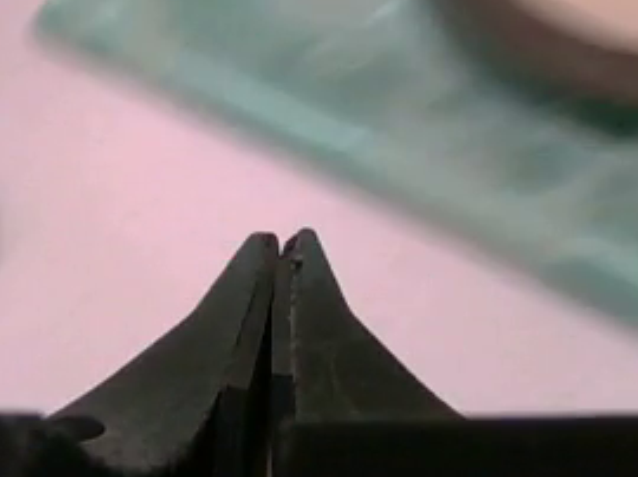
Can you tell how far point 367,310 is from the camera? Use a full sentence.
Along the camera's viewing axis, point 367,310 is 35.1 cm out.
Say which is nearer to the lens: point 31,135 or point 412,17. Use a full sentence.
The nearer to the camera, of point 31,135 and point 412,17, is point 412,17.
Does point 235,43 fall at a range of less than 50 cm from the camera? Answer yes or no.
Yes
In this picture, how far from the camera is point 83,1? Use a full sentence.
The camera's distance to point 83,1 comes out to 43.4 cm.
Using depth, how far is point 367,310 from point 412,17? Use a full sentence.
Point 367,310 and point 412,17 are 11.6 cm apart.
